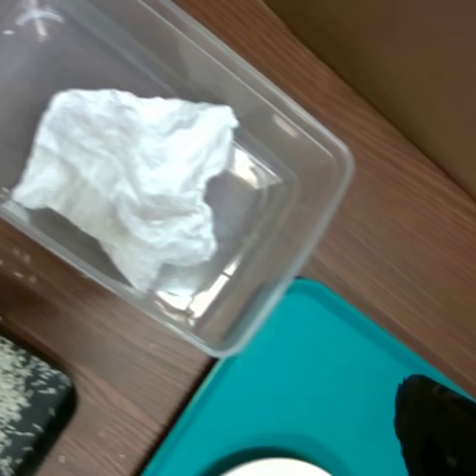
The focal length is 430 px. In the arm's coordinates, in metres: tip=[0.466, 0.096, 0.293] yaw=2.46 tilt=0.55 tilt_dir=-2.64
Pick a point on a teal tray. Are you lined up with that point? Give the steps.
Teal tray: at (292, 401)
Going straight down, the gripper lands at: (121, 297)
Error right in the image ≈ 0.169 m
Error up in the image ≈ -0.106 m
Image right, in the arm's axes = (cos(yaw), sin(yaw)) = (cos(2.46), sin(2.46)) = (-0.777, 0.630)
Image up, in the arm's axes = (-sin(yaw), cos(yaw)) = (-0.630, -0.777)
Move = error right · image right + error up · image up = 0.169 · (-0.777, 0.630) + (-0.106) · (-0.630, -0.777) = (-0.065, 0.189) m
Target = tip + move = (0.466, 0.096) + (-0.065, 0.189) = (0.401, 0.285) m
Distance to move = √((-0.065)² + 0.189²) = 0.200 m
Lined up (within 0.02 m)? 0.200 ≥ 0.02, so no
